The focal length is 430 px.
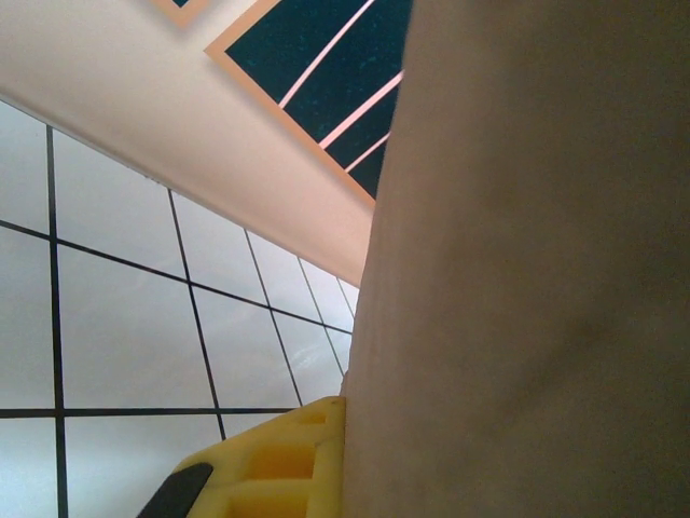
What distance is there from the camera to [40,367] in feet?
0.639

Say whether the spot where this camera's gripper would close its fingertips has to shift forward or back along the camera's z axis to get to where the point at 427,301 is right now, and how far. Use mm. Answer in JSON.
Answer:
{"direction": "back", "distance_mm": 41}

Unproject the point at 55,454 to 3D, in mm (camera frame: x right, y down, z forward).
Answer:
(-123, 82, 180)

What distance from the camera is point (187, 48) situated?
1.030 feet

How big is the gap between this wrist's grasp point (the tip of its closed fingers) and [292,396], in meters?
0.277

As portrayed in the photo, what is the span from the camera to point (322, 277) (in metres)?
0.570

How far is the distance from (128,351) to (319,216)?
13.01 inches

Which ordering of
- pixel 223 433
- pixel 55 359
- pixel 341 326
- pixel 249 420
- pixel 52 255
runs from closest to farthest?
pixel 55 359
pixel 52 255
pixel 223 433
pixel 249 420
pixel 341 326

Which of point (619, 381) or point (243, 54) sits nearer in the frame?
point (619, 381)

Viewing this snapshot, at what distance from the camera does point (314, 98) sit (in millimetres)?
394

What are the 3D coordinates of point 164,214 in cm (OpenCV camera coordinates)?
(-14.4, -3.8, 34.2)

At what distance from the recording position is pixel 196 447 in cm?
24.5

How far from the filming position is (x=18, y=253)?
0.711 ft

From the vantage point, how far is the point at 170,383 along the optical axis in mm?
254

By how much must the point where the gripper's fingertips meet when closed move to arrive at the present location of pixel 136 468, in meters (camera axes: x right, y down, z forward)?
(-0.103, 0.067, 0.113)

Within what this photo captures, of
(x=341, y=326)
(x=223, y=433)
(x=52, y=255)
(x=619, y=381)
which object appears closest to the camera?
(x=619, y=381)

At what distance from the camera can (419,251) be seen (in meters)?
0.056

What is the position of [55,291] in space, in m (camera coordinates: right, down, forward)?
(-0.151, 0.016, 0.222)

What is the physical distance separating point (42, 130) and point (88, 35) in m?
0.071

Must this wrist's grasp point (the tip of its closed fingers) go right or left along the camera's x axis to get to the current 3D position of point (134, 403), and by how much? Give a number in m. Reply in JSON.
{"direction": "left", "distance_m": 0.113}

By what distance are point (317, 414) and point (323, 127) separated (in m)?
0.382

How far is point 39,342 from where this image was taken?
0.657 feet

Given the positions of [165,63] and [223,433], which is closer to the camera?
[223,433]

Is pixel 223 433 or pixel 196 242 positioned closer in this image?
pixel 223 433

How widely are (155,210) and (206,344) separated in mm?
116

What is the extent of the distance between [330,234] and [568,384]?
0.546m
